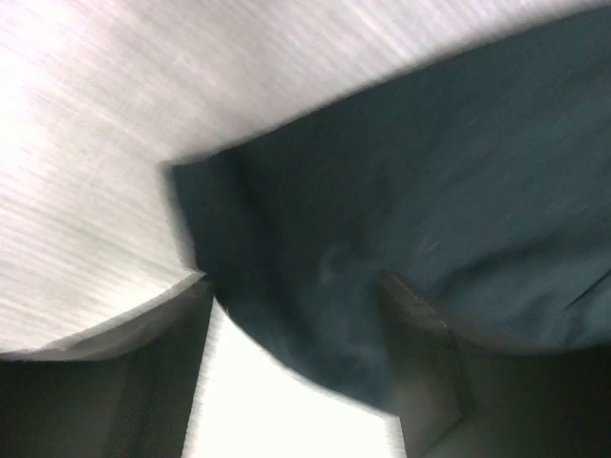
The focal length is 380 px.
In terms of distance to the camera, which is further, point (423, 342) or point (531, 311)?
point (531, 311)

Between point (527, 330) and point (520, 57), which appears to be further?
point (527, 330)

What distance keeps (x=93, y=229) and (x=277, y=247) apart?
0.066m

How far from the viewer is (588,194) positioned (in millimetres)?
166

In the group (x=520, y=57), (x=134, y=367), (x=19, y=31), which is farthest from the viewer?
(x=520, y=57)

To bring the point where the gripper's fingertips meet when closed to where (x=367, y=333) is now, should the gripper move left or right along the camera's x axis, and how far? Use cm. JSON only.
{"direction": "right", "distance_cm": 3.1}

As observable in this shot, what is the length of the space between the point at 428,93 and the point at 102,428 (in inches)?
5.23

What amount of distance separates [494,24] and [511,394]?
0.425 ft

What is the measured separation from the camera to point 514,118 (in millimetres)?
141

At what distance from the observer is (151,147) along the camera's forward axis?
126 millimetres

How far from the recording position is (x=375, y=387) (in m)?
0.190

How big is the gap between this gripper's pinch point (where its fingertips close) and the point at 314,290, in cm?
1.1

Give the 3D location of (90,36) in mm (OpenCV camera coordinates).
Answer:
(-64, -57, 110)

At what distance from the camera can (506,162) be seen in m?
0.150

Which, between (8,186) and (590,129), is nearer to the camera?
(8,186)

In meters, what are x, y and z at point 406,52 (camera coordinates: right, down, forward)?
(0.035, -0.062, 0.129)

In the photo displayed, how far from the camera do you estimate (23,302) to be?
0.139 metres

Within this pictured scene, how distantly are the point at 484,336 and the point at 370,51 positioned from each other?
0.097m

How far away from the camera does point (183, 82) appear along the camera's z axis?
0.392 feet

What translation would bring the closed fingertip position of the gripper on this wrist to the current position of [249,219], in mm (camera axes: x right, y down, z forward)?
(-17, -22, -13)

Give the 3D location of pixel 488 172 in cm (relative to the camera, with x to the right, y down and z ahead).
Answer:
(7.3, -2.4, 15.0)

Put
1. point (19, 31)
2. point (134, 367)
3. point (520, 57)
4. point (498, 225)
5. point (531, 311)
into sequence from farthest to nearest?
point (531, 311) > point (498, 225) > point (520, 57) > point (19, 31) > point (134, 367)

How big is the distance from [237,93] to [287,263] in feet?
0.215

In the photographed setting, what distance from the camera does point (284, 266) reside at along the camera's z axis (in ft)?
0.487

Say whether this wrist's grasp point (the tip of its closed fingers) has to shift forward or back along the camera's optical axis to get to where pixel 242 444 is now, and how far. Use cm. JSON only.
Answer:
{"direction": "forward", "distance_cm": 4.5}

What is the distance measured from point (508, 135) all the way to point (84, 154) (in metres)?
0.153

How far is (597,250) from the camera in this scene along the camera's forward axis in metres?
0.182
